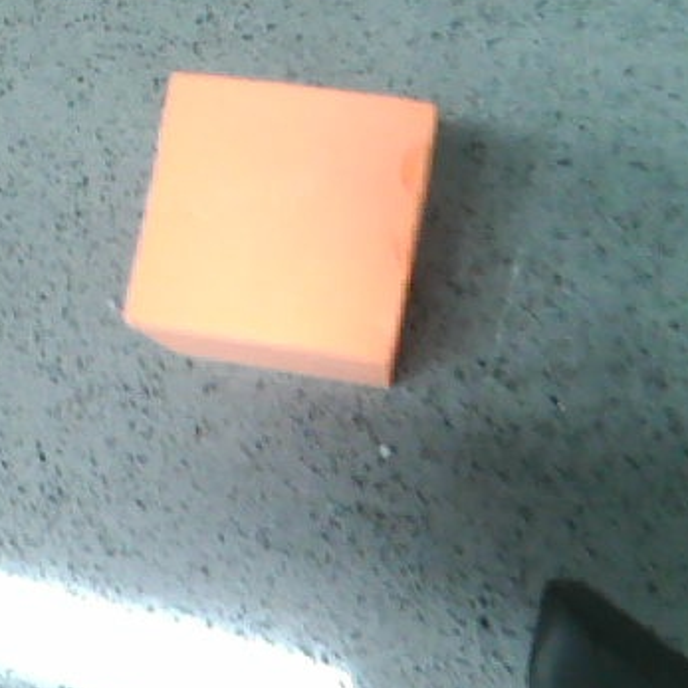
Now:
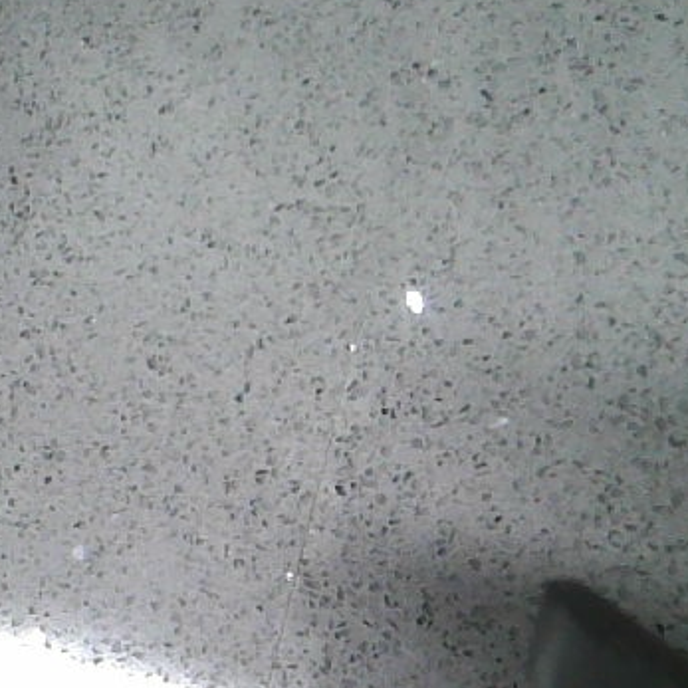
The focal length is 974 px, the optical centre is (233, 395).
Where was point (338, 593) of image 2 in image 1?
out of view
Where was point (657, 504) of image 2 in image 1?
out of view
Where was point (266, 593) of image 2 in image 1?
out of view
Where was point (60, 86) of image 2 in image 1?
[85, 350]
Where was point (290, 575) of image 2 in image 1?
out of view
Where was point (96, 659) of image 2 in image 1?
out of view
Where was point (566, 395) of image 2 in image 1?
out of view
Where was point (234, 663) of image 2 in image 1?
out of view
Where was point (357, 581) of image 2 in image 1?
out of view
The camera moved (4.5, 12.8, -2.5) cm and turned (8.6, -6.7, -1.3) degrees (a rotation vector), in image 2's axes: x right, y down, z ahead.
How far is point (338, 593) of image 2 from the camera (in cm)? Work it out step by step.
Match in image 1: out of view, so can't triangulate
Estimated depth ≈ 25.4 cm
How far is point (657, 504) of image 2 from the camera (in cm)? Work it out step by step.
Match in image 1: out of view, so can't triangulate
Estimated depth ≈ 24.1 cm
